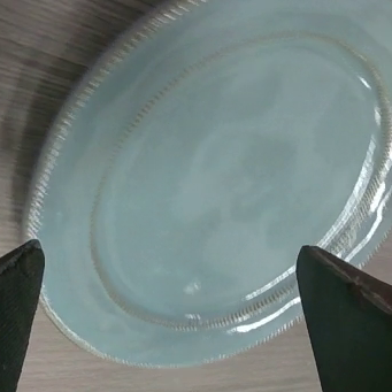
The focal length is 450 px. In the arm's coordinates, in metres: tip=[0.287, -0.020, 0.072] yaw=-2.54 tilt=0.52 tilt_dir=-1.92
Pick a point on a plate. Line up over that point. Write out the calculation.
Plate: at (240, 159)
Going straight down, the gripper lands at: (116, 168)
Offset right in the picture ≈ 0.062 m
Offset up in the picture ≈ -0.010 m
Picture right, in the arm's axes = (cos(yaw), sin(yaw)) = (cos(-2.54), sin(-2.54)) = (-0.824, -0.566)
Picture up, in the arm's axes = (-sin(yaw), cos(yaw)) = (0.566, -0.824)
Move = offset right × picture right + offset up × picture up = 0.062 × (-0.824, -0.566) + (-0.010) × (0.566, -0.824) = (-0.057, -0.027) m
New position = tip + move = (0.287, -0.020) + (-0.057, -0.027) = (0.230, -0.047) m
Distance to move = √((-0.057)² + (-0.027)²) = 0.063 m
Lined up already (within 0.02 m)? 0.063 ≥ 0.02, so no
